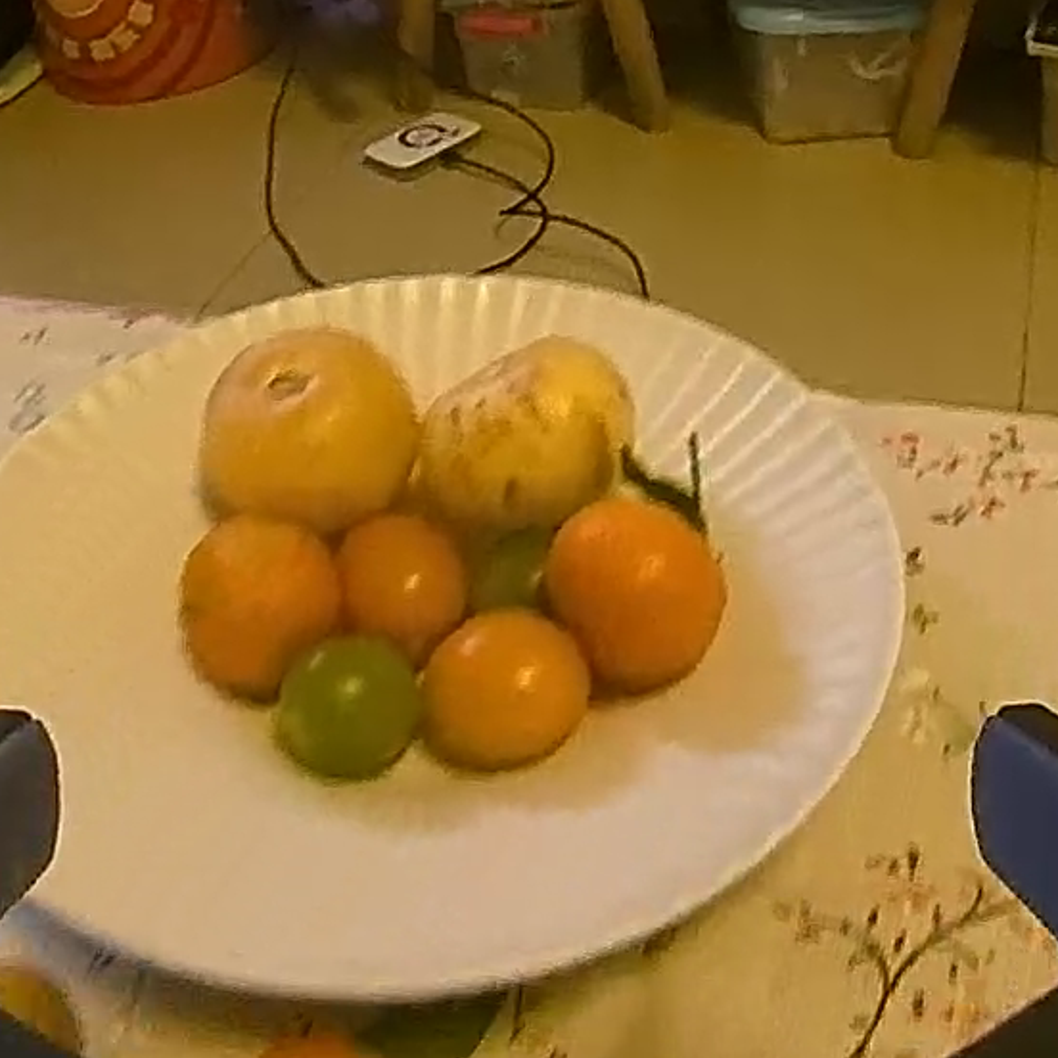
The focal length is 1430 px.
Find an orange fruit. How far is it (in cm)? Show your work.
Location: (255, 589)
Opposite edges: (192, 660), (315, 537)
Span in pixels = √((315 - 192)² + (660 - 537)²) = 174 px
Physical span ≈ 3.9 cm
Distance from the camera = focal length × physical span / span in pixels = 1430 × 3.9 / 174 = 32.1 cm
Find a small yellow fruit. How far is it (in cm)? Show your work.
Location: (309, 432)
Opposite edges: (205, 404), (417, 450)
Span in pixels = √((417 - 205)² + (450 - 404)²) = 217 px
Physical span ≈ 5.1 cm
Distance from the camera = focal length × physical span / span in pixels = 1430 × 5.1 / 217 = 33.6 cm
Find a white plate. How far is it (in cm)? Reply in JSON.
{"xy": [202, 857], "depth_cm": 26.0}
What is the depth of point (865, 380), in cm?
93.4
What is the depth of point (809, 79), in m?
1.151
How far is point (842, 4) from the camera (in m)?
1.111
